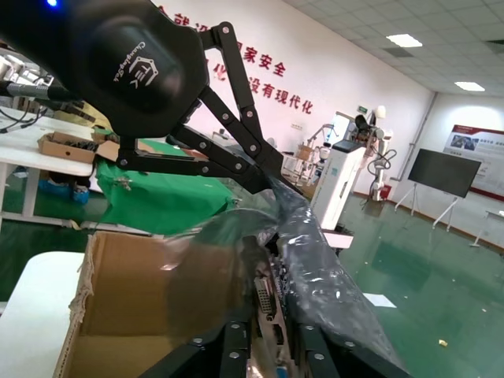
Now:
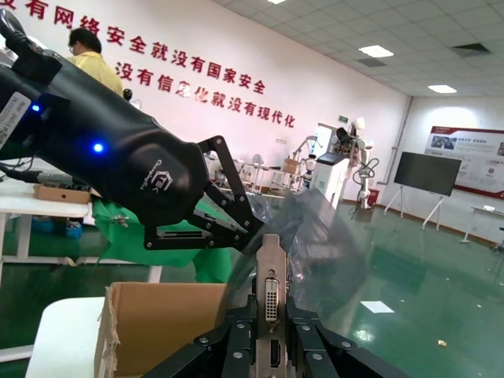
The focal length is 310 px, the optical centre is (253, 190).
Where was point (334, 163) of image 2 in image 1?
[349, 150]
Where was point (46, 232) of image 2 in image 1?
[52, 194]
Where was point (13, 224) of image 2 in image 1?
[23, 184]
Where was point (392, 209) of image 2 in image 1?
[403, 206]
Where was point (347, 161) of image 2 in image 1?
[363, 150]
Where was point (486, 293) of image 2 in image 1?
[492, 298]
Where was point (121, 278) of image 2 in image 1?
hidden
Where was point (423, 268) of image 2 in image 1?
[429, 267]
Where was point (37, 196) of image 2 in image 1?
[41, 151]
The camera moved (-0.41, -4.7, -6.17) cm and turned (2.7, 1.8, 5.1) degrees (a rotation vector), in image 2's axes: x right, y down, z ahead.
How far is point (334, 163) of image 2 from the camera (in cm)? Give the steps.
Match in image 1: (349, 150)
Lens distortion: small
With the camera's turn undone = (349, 150) rotated by (-2.7, -1.8, -5.1) degrees = (335, 157)
Parallax in y = 157 - 163 = -6 px, too small to triangulate
Estimated depth ≈ 319.0 cm
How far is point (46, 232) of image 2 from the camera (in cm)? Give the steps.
Match in image 1: (52, 194)
Lens distortion: small
With the camera's turn undone = (52, 194) rotated by (-2.7, -1.8, -5.1) degrees = (39, 228)
Parallax in x = 39 - 46 = -7 px, too small to triangulate
Estimated depth ≈ 260.8 cm
